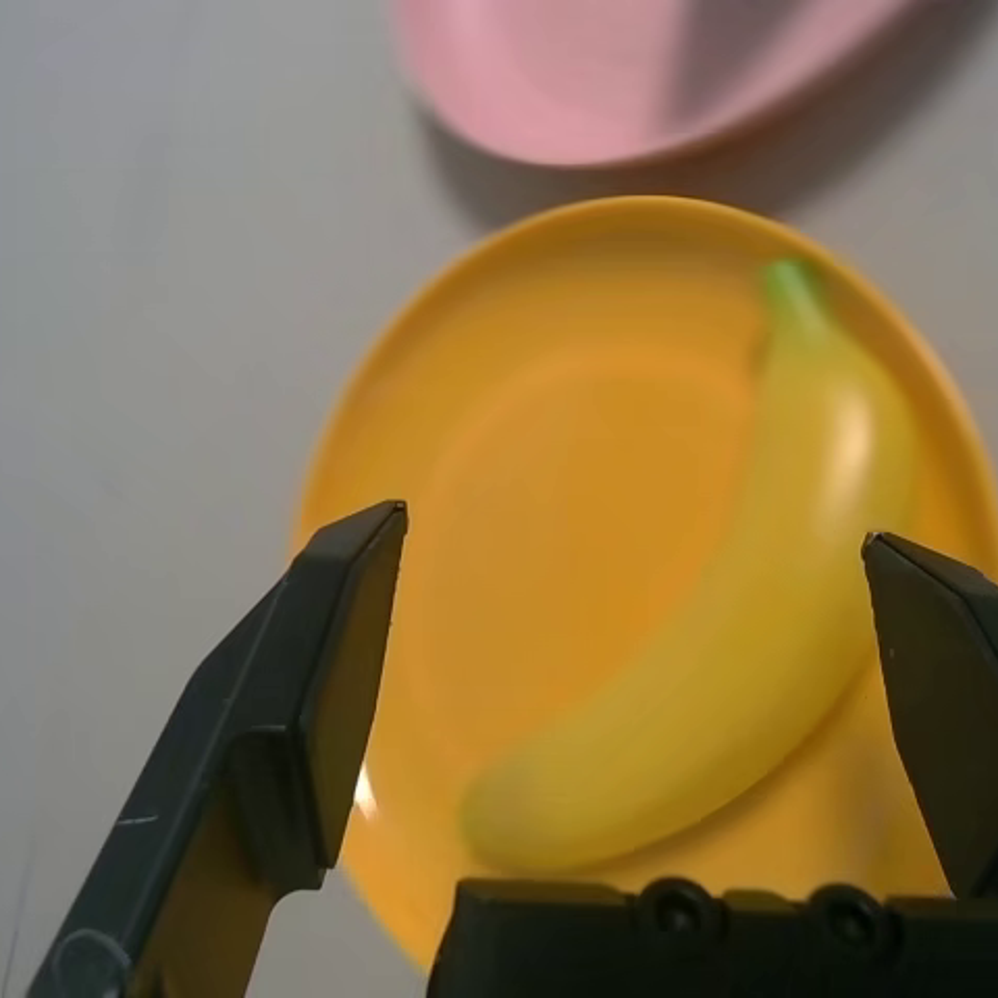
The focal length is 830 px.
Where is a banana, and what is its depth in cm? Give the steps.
Location: (755, 655)
Edges: (587, 863), (877, 363)
Size in pixels = √((877 − 587)² + (863 − 363)²) = 578 px
True size ≈ 12.4 cm
Depth = focal length × true size / size in pixels = 830 × 12.4 / 578 = 17.8 cm
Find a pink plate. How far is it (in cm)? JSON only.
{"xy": [541, 82], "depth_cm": 22.5}
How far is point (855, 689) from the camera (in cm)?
16.2
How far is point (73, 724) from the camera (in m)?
0.327
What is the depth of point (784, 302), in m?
0.169
